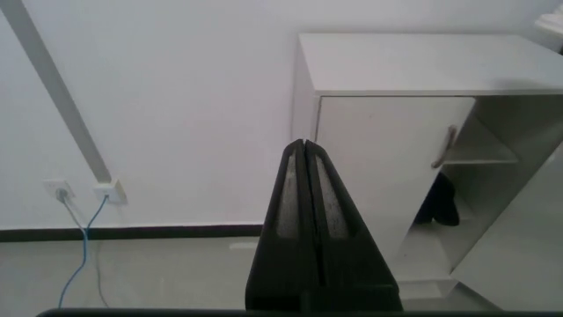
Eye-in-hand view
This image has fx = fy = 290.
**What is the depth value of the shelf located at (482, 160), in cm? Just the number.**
61

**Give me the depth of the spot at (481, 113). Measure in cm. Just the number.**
73

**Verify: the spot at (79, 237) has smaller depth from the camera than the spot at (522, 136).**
No.

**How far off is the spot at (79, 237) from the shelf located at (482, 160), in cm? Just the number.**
124

